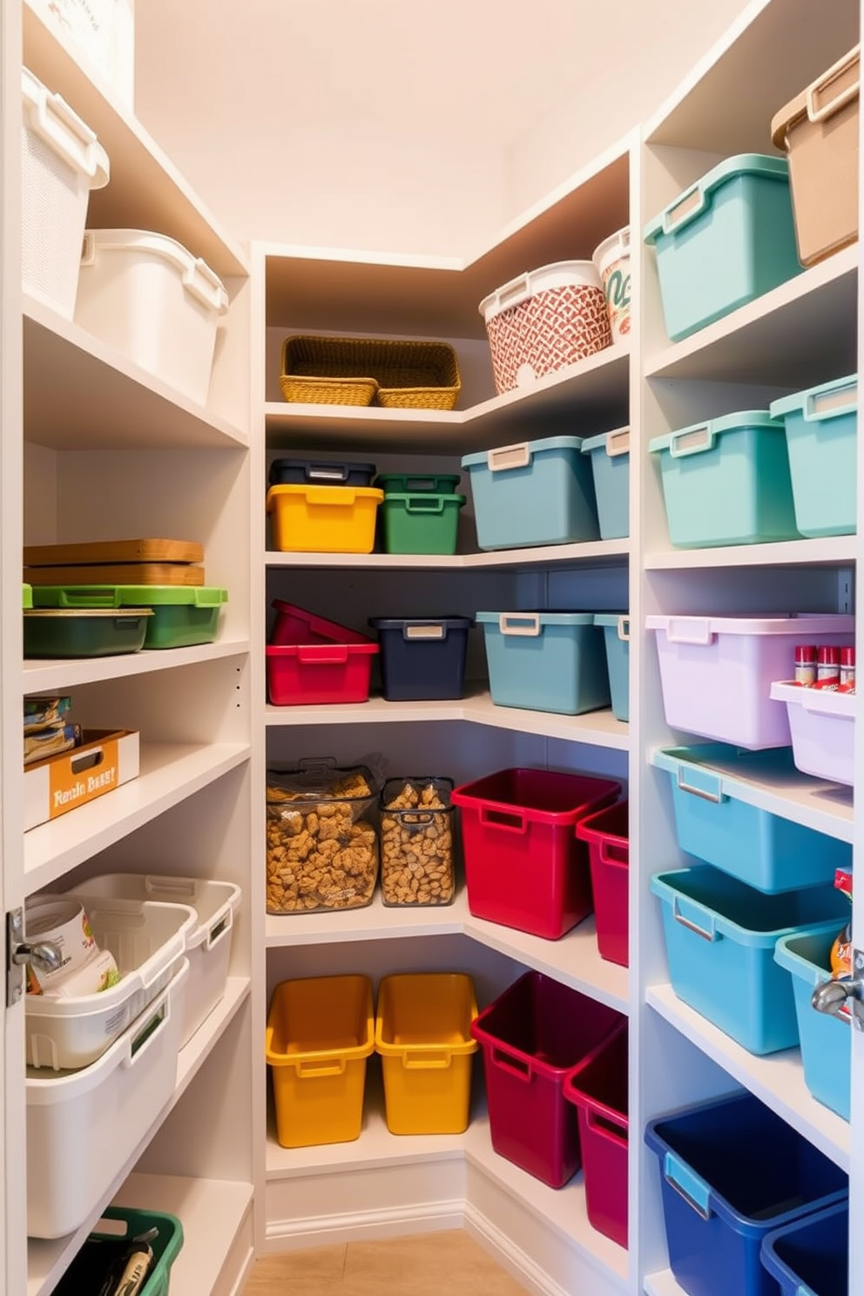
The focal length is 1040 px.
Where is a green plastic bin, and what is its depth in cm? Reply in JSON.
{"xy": [164, 600], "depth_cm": 138.6}
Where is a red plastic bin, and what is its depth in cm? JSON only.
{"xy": [603, 1131], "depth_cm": 149.5}
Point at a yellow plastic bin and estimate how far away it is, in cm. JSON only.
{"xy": [320, 1057], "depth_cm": 171.7}
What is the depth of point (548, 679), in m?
1.644
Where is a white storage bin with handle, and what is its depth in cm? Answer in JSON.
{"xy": [100, 1117], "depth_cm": 109.2}
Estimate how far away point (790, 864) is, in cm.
121.8
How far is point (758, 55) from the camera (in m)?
1.198
